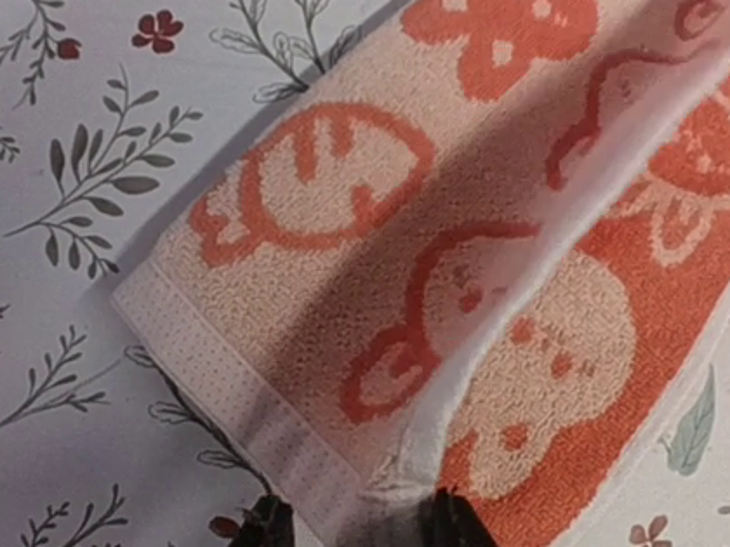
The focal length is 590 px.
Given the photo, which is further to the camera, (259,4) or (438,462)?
(259,4)

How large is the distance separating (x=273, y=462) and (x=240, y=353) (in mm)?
28

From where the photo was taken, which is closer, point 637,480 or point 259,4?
point 637,480

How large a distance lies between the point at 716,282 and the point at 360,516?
118 mm

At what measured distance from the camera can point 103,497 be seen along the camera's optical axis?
0.141m

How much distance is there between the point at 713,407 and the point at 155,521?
15.7cm

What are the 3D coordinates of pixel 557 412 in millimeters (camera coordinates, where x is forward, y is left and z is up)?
(144, -49, -36)

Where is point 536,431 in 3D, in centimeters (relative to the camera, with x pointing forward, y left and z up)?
(14.3, -4.3, -4.1)

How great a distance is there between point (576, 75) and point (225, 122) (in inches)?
4.06

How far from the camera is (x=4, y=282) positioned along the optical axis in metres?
0.151

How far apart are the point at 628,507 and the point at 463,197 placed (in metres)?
0.097

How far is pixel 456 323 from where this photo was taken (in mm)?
144

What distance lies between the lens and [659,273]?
150 mm

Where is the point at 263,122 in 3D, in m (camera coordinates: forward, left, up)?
(0.161, 0.029, 0.042)

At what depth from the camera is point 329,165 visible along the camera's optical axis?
0.142 meters

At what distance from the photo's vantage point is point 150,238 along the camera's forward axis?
155 mm

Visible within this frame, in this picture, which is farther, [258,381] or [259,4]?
[259,4]

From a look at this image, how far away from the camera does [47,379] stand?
0.481 ft

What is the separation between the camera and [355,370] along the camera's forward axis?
0.141 meters

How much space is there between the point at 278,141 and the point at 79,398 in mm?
88

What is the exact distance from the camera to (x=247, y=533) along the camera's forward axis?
81mm
